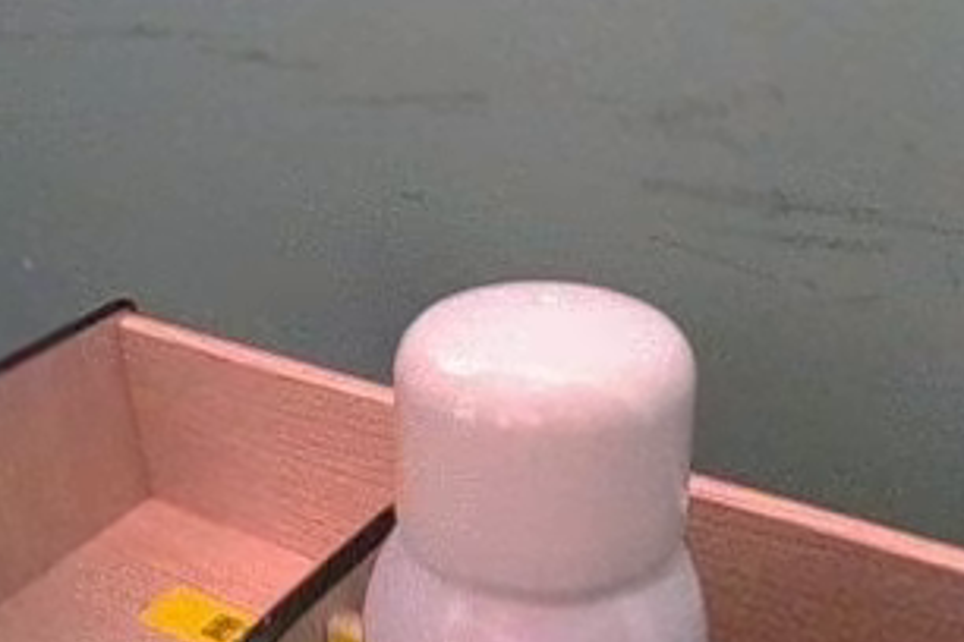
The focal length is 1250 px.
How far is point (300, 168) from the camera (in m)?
0.372
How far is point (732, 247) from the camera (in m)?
0.294
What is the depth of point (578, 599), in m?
0.129
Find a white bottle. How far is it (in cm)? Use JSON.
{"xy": [530, 596], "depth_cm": 12.9}
